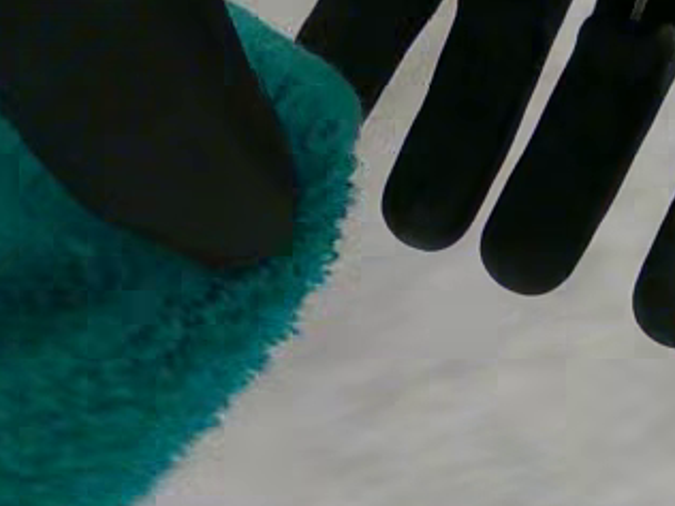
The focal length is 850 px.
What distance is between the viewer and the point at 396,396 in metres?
0.576

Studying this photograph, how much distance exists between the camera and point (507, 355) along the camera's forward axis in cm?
56.1

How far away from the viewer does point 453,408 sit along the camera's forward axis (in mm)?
564

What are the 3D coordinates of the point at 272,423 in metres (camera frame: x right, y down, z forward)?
(-0.045, 0.121, 0.596)

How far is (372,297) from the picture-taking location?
59.2 centimetres

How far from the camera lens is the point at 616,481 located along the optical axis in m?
0.529

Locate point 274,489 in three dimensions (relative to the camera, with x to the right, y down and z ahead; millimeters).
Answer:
(-44, 167, 588)

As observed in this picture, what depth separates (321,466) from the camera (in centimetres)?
58.2

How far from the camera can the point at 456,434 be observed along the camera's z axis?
1.841ft

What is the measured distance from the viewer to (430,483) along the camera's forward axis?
559 mm

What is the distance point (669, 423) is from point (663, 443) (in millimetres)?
13

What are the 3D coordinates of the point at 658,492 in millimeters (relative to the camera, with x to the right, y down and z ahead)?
(209, 155, 520)

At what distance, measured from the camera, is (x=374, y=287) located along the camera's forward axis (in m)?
0.592
